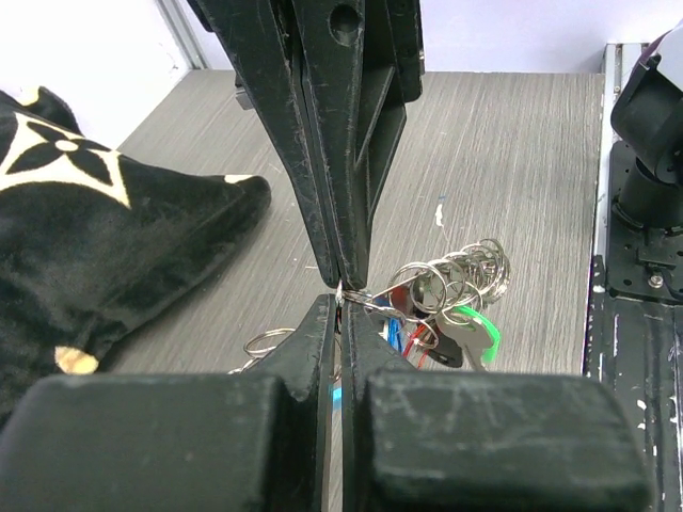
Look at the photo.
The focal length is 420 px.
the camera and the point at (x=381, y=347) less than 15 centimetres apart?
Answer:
yes
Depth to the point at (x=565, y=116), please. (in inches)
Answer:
About 20.2 inches.
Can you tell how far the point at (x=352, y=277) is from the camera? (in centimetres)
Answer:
Around 13.8 centimetres.
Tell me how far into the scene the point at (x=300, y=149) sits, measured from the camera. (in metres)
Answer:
Depth: 0.123 metres.
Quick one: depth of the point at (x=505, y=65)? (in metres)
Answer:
Depth: 0.637 metres.
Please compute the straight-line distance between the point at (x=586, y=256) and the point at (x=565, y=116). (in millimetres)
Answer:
Approximately 214 millimetres.
